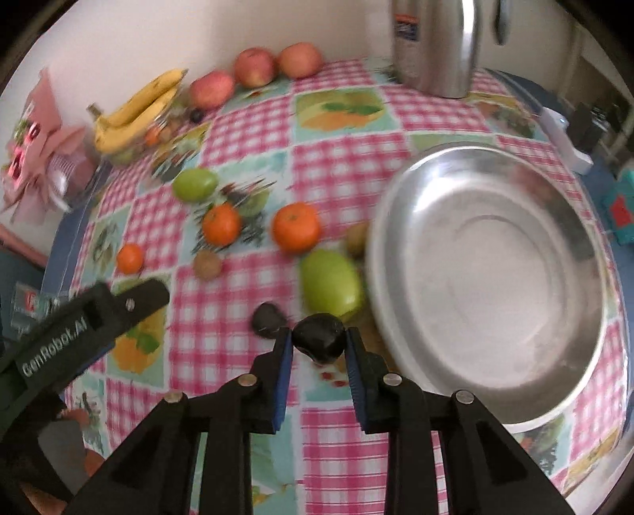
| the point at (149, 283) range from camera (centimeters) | 11.6 |
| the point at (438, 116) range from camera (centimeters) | 21.9 |
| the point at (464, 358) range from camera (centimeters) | 14.1 |
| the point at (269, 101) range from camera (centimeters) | 28.1 |
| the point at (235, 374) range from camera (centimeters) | 16.8 |
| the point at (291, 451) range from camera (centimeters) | 13.9 |
